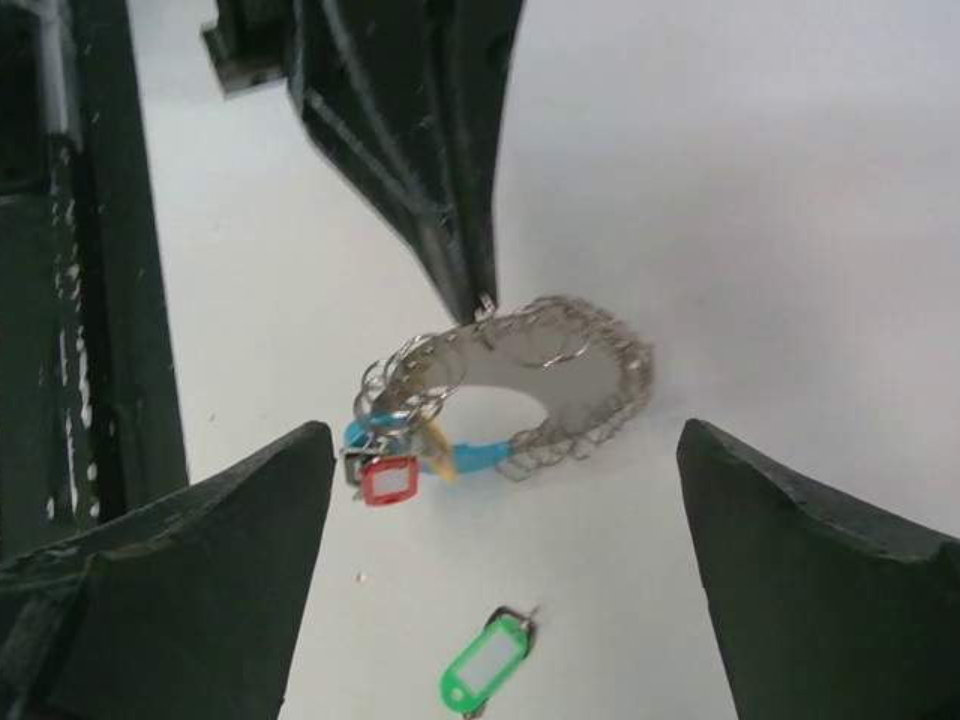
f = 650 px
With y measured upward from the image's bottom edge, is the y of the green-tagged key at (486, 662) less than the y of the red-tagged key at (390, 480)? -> yes
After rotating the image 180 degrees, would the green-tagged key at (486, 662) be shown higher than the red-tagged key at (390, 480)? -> yes
